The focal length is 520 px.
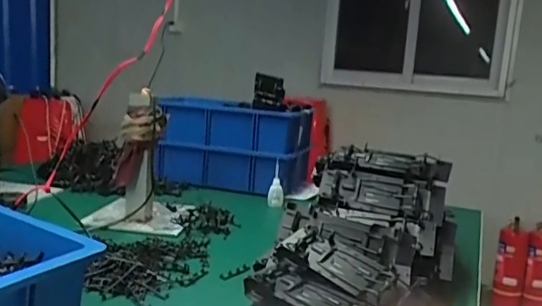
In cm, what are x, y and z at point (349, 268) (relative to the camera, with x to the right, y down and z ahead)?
(10.1, 14.9, 66.9)

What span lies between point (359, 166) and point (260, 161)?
463 mm

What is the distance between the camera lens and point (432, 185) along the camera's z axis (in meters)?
0.840

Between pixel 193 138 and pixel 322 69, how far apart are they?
162.1cm

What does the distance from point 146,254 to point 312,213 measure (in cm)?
26.9

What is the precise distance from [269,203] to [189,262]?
1.457 feet

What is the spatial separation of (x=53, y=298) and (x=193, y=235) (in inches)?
17.46

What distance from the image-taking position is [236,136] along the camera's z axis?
1315 millimetres

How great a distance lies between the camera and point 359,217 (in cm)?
79.8

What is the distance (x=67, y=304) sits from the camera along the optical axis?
54.4cm

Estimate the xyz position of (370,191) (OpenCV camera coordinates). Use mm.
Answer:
(160, 61, 834)

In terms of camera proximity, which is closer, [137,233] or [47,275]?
[47,275]

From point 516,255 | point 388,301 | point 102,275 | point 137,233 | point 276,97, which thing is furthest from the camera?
point 516,255

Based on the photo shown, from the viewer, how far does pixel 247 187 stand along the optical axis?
1.344m

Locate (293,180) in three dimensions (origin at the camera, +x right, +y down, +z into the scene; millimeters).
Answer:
(61, 73, 1384)

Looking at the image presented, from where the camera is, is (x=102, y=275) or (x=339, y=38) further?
(x=339, y=38)

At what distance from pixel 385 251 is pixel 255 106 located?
0.658 m

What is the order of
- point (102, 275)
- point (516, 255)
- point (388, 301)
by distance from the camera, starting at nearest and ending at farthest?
1. point (388, 301)
2. point (102, 275)
3. point (516, 255)

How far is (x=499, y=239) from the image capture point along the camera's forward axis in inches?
101.45

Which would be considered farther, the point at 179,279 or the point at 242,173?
the point at 242,173

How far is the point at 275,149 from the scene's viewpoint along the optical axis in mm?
1291

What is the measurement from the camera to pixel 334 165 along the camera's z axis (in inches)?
35.29

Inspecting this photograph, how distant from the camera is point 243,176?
1.337 meters
